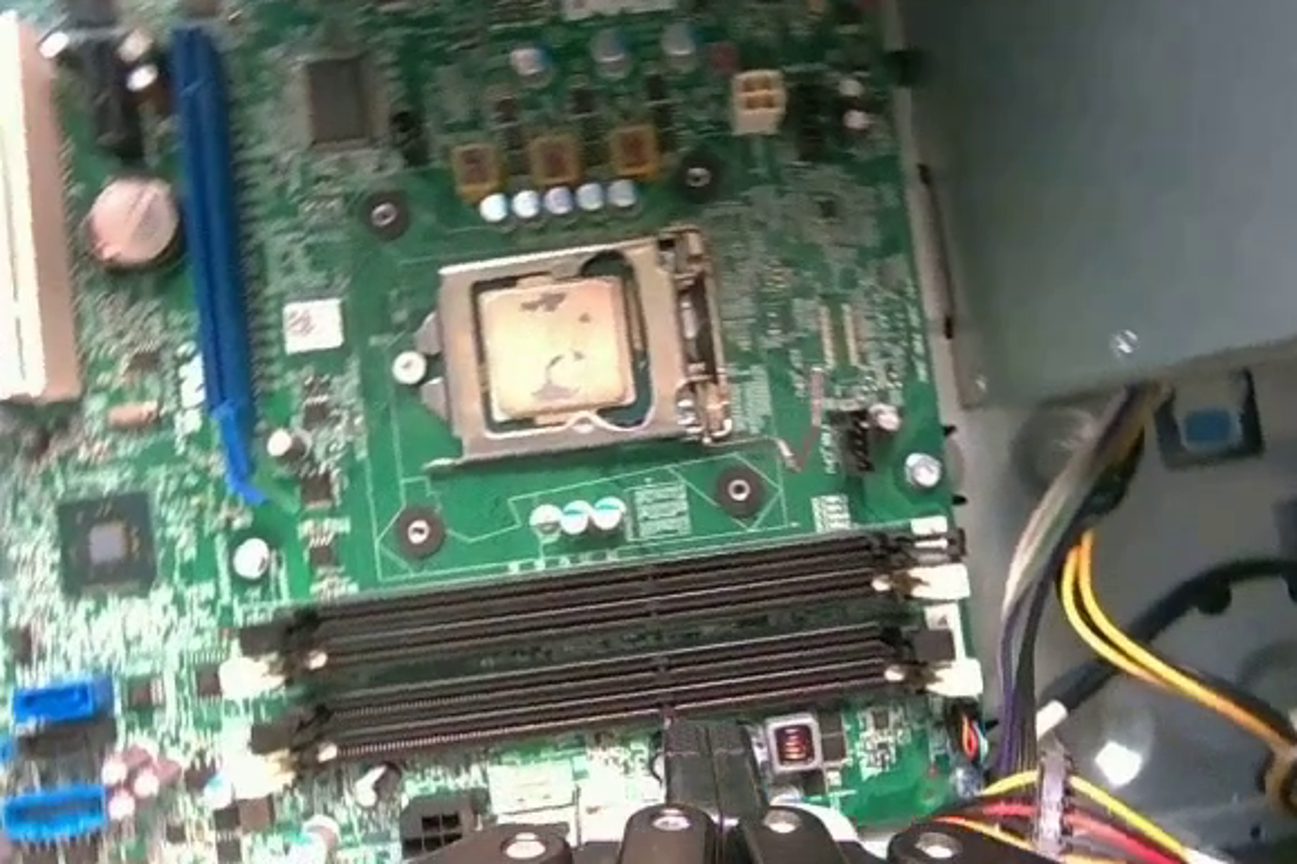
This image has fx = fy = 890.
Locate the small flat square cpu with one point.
(559, 344)
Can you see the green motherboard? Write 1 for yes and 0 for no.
1
